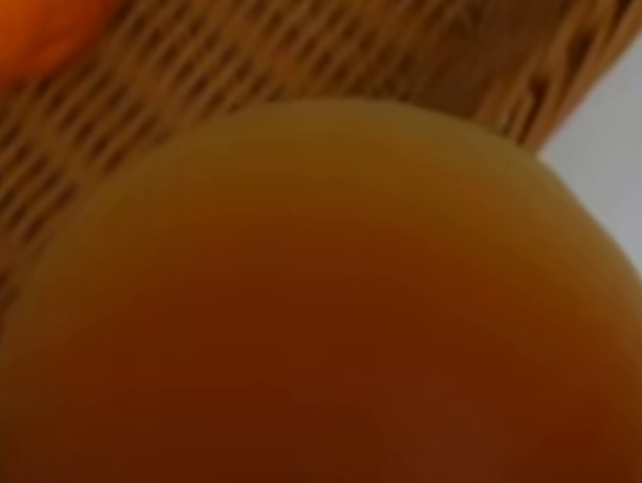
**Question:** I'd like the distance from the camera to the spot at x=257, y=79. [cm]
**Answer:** 27.6

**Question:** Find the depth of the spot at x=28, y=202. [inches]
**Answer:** 10.8

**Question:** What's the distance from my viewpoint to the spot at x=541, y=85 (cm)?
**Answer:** 21.7

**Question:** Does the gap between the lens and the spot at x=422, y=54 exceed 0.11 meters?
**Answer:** yes

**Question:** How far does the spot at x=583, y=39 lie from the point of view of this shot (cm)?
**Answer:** 21.8

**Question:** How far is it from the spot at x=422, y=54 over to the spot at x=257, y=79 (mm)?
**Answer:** 36

